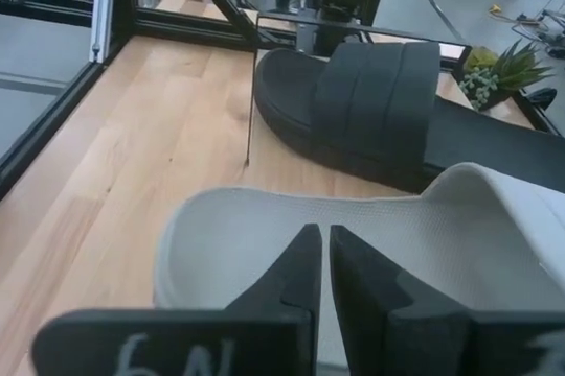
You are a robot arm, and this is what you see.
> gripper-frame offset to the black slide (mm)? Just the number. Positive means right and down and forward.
24, -27, 108
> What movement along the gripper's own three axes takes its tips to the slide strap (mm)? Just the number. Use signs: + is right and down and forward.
36, -34, 110
